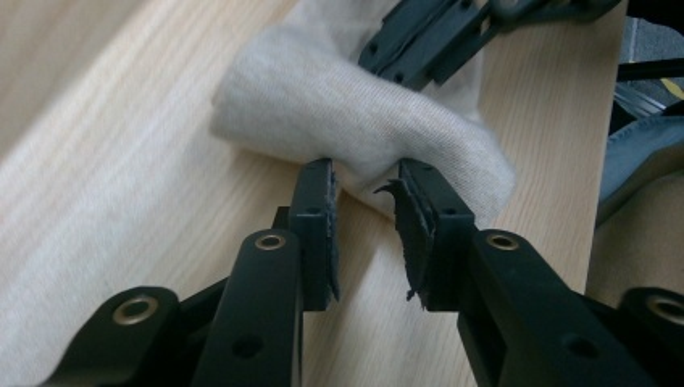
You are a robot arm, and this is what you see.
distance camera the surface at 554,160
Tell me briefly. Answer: Roughly 15.2 centimeters from the viewpoint.
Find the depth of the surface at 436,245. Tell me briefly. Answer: Roughly 7.5 centimeters from the viewpoint.
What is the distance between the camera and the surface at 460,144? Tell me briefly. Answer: About 8.8 centimeters from the camera.
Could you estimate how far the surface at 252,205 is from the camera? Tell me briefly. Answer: Depth: 11.7 centimeters.
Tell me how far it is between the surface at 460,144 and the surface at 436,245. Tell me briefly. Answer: Roughly 2.9 centimeters.
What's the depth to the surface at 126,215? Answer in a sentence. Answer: It's about 10.8 centimeters away.
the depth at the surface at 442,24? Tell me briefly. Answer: Maybe 10.2 centimeters.
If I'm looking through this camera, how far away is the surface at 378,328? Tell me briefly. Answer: About 11.4 centimeters from the camera.
